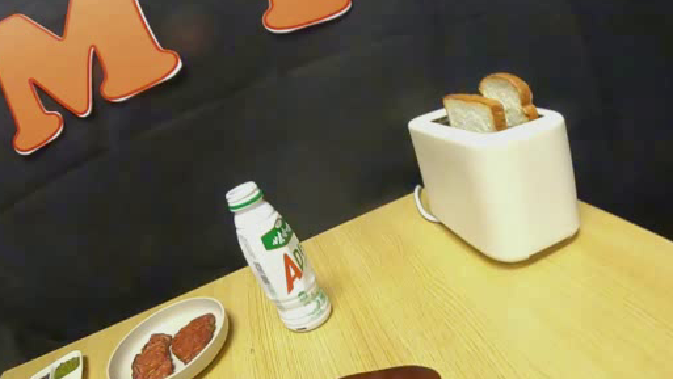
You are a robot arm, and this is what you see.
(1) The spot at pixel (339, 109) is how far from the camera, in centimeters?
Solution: It's 73.8 centimeters away.
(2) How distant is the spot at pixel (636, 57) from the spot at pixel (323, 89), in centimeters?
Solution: Just about 59.3 centimeters.
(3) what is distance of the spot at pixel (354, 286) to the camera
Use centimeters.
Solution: The spot at pixel (354, 286) sits about 53.1 centimeters away.
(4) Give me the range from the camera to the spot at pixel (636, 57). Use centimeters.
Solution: Around 60.6 centimeters.
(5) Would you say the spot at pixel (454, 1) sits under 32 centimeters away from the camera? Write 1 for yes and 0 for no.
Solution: 0
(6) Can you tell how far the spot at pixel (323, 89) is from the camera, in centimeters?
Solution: Around 72.1 centimeters.
